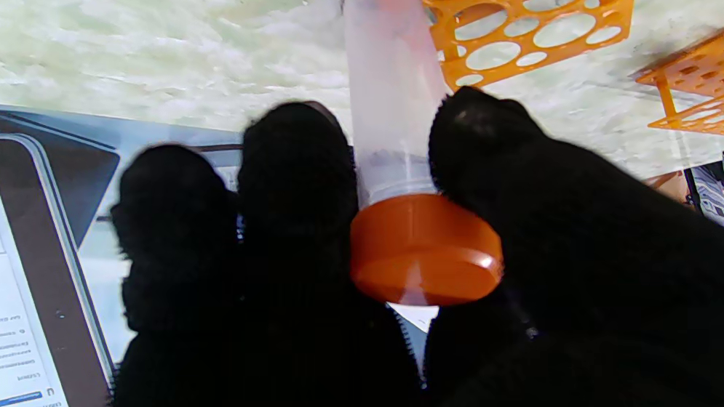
Find the depth of pixel (383, 41). approximately 0.132 m
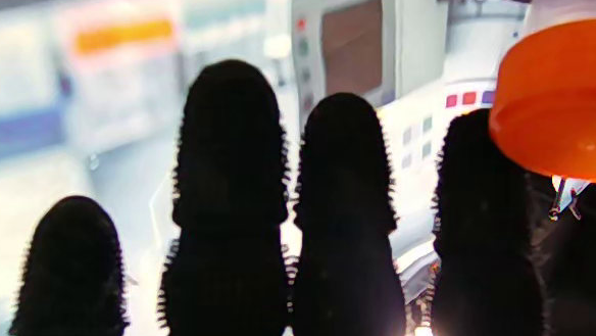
Find the depth of pixel (55, 191). approximately 0.644 m
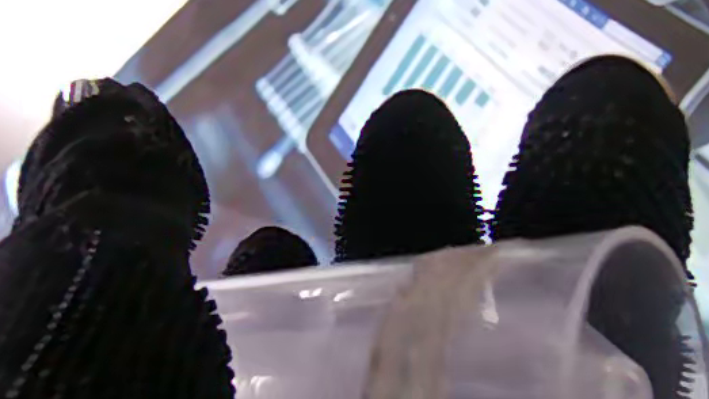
Find the depth of pixel (286, 92). approximately 0.966 m
